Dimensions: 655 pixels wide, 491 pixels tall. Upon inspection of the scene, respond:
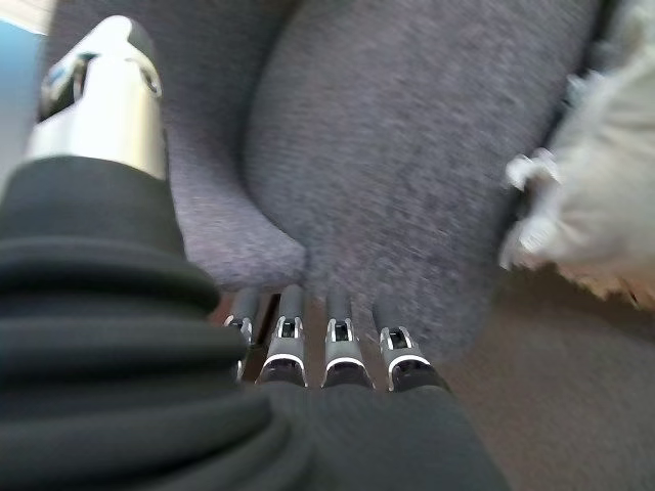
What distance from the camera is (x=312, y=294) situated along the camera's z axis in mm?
433

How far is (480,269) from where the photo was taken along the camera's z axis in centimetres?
34.1

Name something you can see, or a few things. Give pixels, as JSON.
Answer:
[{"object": "cushion", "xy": [605, 183]}]

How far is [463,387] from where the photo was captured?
63.1 centimetres

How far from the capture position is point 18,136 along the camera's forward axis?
66.7cm
